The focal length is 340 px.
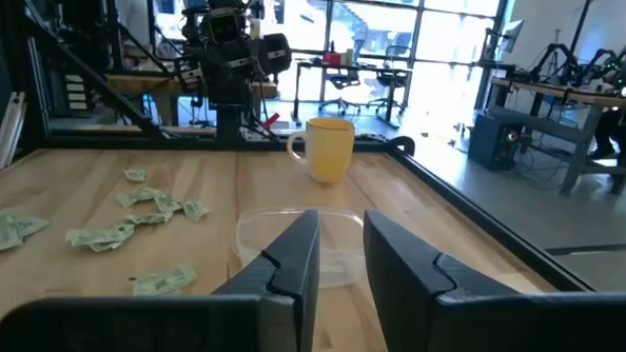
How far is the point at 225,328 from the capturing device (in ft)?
0.118

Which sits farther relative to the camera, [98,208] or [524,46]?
[524,46]

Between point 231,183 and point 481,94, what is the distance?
179.21 inches

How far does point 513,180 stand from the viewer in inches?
117.85

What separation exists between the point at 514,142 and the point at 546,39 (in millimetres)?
1620

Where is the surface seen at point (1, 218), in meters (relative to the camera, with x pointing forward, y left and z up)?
(0.405, 0.365, -0.050)

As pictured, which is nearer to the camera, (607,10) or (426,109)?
(607,10)

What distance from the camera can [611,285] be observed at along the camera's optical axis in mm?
1688

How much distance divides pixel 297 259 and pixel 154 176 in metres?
0.571

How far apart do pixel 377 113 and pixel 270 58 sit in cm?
418.0

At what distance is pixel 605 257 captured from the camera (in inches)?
75.44

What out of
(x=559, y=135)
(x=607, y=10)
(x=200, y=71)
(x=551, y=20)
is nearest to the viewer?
(x=200, y=71)

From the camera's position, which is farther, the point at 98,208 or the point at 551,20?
the point at 551,20

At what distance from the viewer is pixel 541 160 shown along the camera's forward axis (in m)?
3.514

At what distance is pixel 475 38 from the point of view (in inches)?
174.16

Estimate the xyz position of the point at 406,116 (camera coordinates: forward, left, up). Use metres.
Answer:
(4.487, -1.221, 0.780)

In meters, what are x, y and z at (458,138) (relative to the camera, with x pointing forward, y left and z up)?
(3.821, -1.633, 0.419)

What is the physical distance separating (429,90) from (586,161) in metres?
2.210

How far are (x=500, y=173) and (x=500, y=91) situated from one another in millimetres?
884

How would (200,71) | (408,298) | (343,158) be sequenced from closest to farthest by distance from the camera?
(408,298) < (200,71) < (343,158)

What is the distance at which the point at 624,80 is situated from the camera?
2.560 meters

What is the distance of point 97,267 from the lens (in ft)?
1.169

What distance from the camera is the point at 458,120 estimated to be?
13.633 feet
